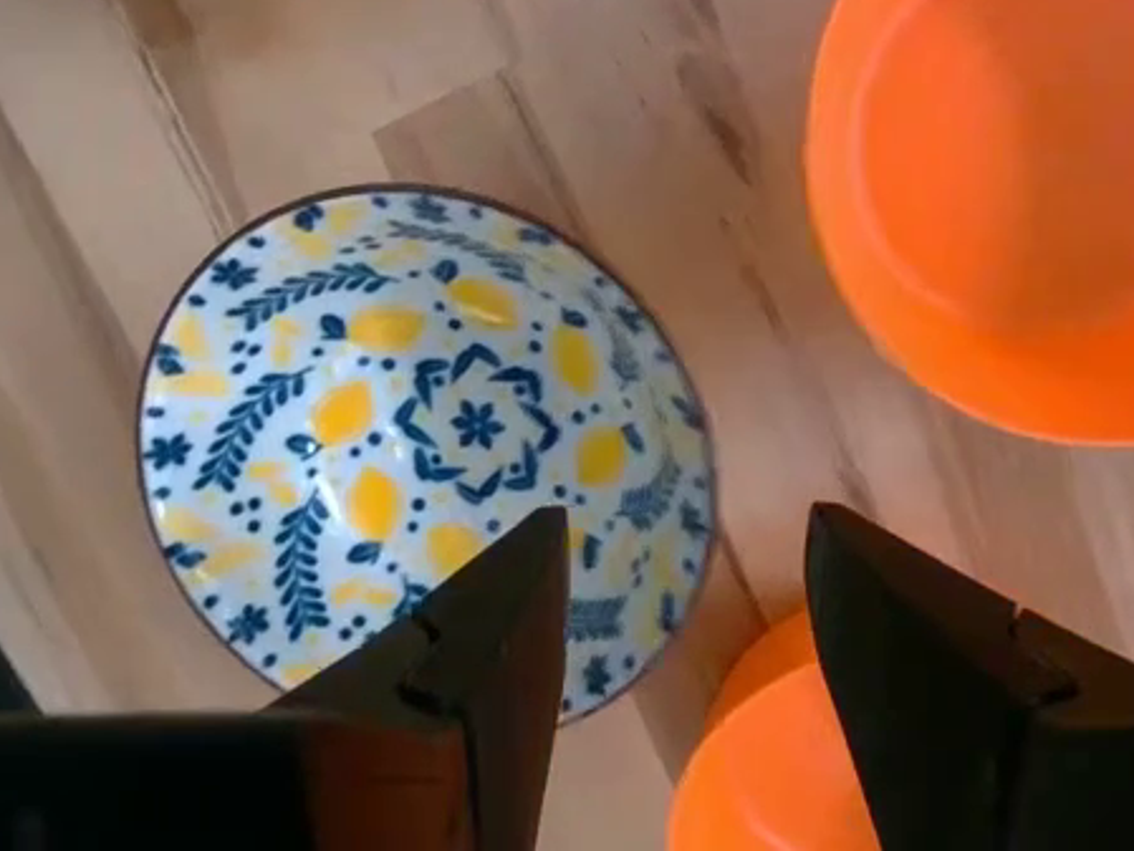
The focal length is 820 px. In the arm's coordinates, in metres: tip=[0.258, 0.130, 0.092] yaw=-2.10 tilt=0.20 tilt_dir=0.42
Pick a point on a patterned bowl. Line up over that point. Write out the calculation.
Patterned bowl: pixel (430, 435)
Spot straight below the gripper: (730, 371)
Gap right in the picture ≈ -0.076 m
Gap up in the picture ≈ -0.016 m
Picture right, in the arm's axes = (cos(yaw), sin(yaw)) = (cos(-2.10), sin(-2.10)) = (-0.505, -0.863)
Picture up, in the arm's axes = (-sin(yaw), cos(yaw)) = (0.863, -0.505)
Move = gap right × picture right + gap up × picture up = -0.076 × (-0.505, -0.863) + (-0.016) × (0.863, -0.505) = (0.025, 0.074) m
New position = tip + move = (0.258, 0.130) + (0.025, 0.074) = (0.283, 0.204) m
Distance to move = √(0.025² + 0.074²) = 0.078 m
Lined up before moving (within 0.02 m)? 0.078 ≥ 0.02, so no
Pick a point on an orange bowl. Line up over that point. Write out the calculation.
Orange bowl: pixel (1110, 183)
Spot straight below the gripper: (730, 371)
Gap right in the picture ≈ 0.085 m
Gap up in the picture ≈ 0.047 m
Picture right, in the arm's axes = (cos(yaw), sin(yaw)) = (cos(-2.10), sin(-2.10)) = (-0.505, -0.863)
Picture up, in the arm's axes = (-sin(yaw), cos(yaw)) = (0.863, -0.505)
Move = gap right × picture right + gap up × picture up = 0.085 × (-0.505, -0.863) + 0.047 × (0.863, -0.505) = (-0.002, -0.097) m
New position = tip + move = (0.258, 0.130) + (-0.002, -0.097) = (0.256, 0.033) m
Distance to move = √((-0.002)² + (-0.097)²) = 0.097 m
Lined up before moving (within 0.02 m)? 0.097 ≥ 0.02, so no
